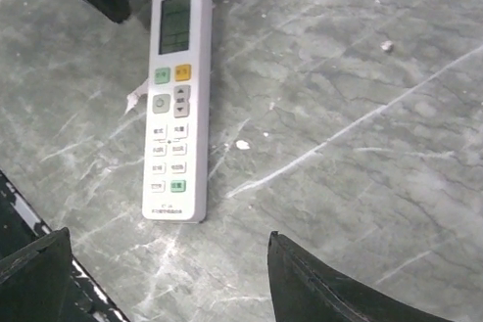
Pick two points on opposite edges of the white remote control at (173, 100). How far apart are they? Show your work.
Physical size ≈ 3.7 cm
Endpoints: (148, 100), (208, 102)
Size in the image = √((208 − 148)² + (102 − 100)²) = 60 px
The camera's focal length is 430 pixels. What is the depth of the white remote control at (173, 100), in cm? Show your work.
Depth = focal length × physical size / size in the image = 430 × 3.7 / 60 = 26.5 cm
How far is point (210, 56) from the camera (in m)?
0.275
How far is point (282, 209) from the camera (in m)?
0.243
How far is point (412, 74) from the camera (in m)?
0.222
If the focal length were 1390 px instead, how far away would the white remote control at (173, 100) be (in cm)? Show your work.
Depth = focal length × physical size / size in the image = 1390 × 3.7 / 60 = 85.7 cm
